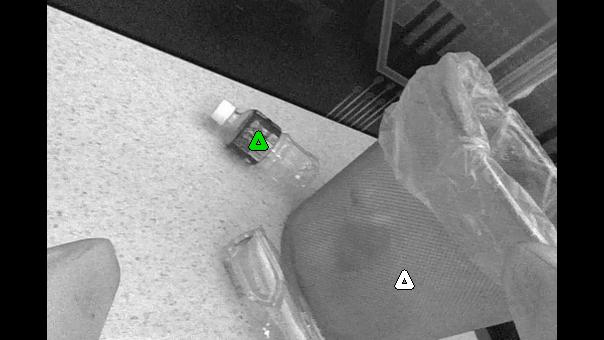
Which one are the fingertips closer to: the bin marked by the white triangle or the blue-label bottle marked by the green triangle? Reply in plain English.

It's the bin that's closer.

